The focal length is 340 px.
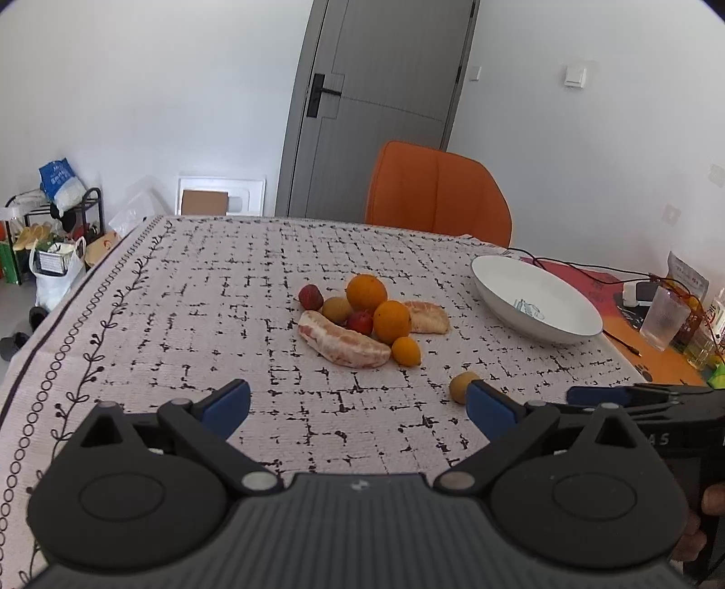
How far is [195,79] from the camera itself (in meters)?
1.228

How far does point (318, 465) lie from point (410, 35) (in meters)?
1.913

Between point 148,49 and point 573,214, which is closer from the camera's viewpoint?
point 573,214

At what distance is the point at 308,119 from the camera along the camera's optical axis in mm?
1488

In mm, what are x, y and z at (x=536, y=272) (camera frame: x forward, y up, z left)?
(482, 48, -280)

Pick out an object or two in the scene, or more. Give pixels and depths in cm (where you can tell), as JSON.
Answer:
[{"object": "brown round fruit", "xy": [336, 309], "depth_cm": 31.3}, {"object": "orange chair", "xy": [437, 193], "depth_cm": 90.3}, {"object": "glass", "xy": [664, 320]}, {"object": "white bowl", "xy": [537, 301], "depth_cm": 45.1}, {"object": "loose brown fruit", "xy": [462, 386]}]

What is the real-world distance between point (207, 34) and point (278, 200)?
0.993 metres

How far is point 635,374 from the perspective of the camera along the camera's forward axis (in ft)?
1.074

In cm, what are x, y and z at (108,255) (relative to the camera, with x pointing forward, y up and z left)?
(34.2, 6.1, 32.2)

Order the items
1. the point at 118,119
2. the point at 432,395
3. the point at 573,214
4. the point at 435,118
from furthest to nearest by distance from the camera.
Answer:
the point at 435,118
the point at 118,119
the point at 573,214
the point at 432,395

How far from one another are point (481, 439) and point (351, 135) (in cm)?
167.3

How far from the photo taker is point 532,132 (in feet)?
3.679

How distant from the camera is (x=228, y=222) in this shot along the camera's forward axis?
0.490 m

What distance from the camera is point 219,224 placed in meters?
0.479

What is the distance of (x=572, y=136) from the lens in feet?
3.032

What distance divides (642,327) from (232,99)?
178.3 centimetres

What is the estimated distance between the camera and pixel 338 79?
1.409 m

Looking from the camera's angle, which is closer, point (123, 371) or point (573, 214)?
point (123, 371)
